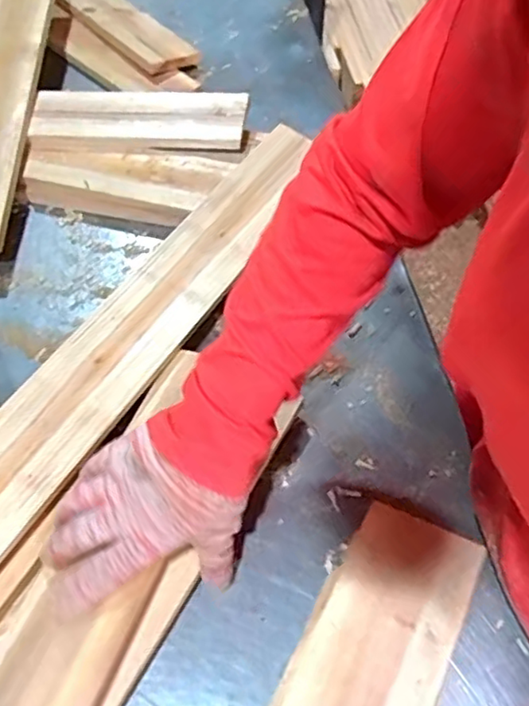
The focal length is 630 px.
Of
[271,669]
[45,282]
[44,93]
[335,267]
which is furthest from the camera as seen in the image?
[44,93]

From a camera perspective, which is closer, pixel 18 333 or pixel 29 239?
pixel 18 333

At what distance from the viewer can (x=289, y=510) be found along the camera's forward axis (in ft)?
1.713

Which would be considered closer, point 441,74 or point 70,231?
point 441,74

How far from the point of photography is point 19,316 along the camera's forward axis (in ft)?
2.044

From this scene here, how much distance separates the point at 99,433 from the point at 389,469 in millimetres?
238

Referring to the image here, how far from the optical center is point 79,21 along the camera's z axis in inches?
32.35

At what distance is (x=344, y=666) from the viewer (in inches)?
16.08

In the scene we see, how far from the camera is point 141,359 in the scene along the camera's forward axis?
537 mm

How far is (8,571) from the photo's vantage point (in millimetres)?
460

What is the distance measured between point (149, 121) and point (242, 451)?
0.452m

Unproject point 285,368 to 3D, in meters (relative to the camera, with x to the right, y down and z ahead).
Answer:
(0.013, 0.009, 0.406)

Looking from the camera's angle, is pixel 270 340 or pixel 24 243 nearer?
pixel 270 340

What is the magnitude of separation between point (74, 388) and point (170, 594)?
175mm

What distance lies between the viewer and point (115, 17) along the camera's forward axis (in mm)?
837

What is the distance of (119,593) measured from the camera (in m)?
0.432

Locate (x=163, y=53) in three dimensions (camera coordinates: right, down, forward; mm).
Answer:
(-131, -389, 790)

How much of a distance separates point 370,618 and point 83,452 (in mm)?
237

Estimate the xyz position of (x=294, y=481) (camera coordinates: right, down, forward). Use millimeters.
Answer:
(24, 104, 533)

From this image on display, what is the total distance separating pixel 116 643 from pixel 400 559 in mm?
195

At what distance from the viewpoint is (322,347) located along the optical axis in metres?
0.421

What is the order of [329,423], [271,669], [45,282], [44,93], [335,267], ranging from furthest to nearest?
[44,93] → [45,282] → [329,423] → [271,669] → [335,267]

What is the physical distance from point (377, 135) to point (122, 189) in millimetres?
407
